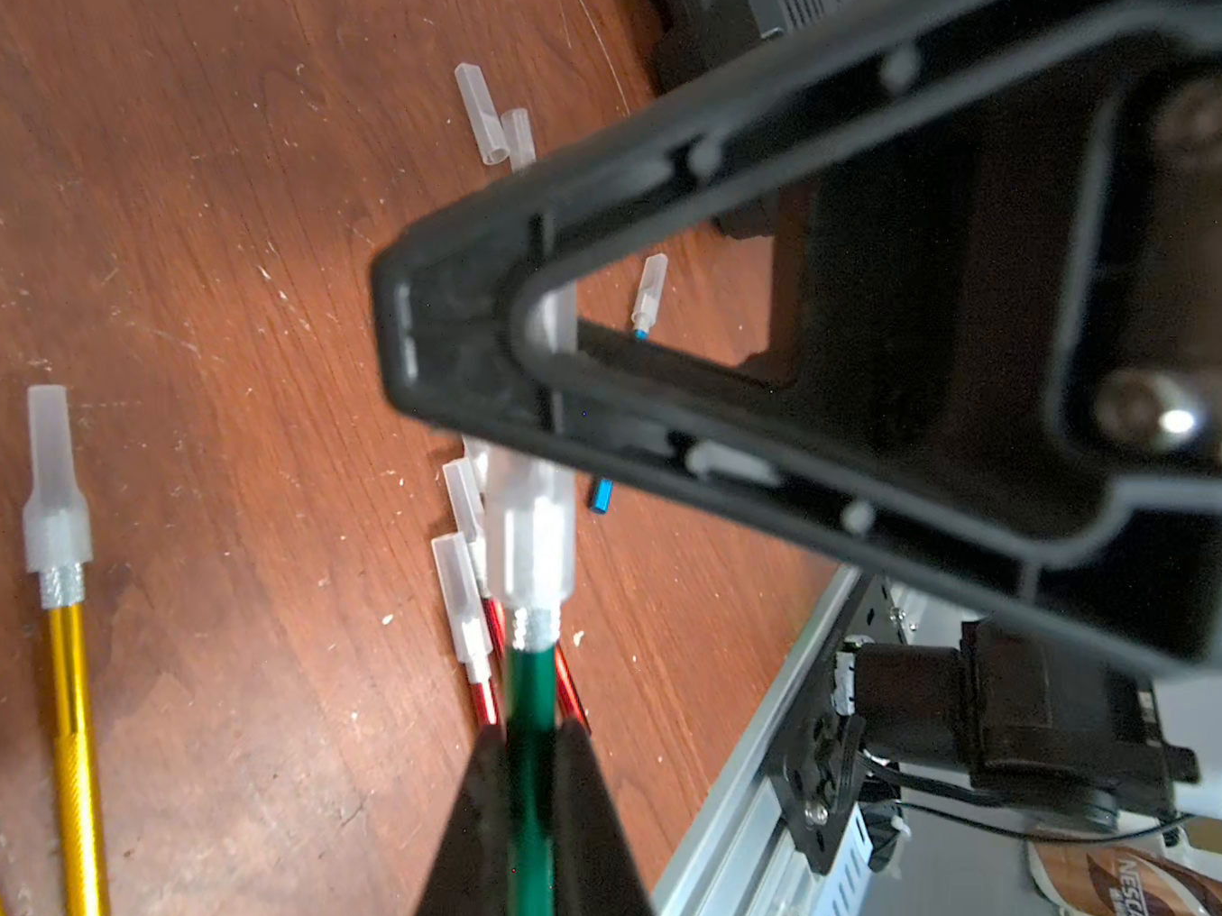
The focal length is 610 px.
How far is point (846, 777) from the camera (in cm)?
34.4
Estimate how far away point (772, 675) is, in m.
0.349
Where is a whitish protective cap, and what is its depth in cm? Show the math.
Location: (58, 519)
Endpoints: (42, 386), (64, 606)
Size in the image = sqrt((64 - 42)^2 + (606 - 386)^2) = 221 px
Physical size ≈ 4.8 cm
Depth = focal length * physical size / size in the image = 610 * 4.8 / 221 = 13.2 cm
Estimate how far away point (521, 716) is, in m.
0.083
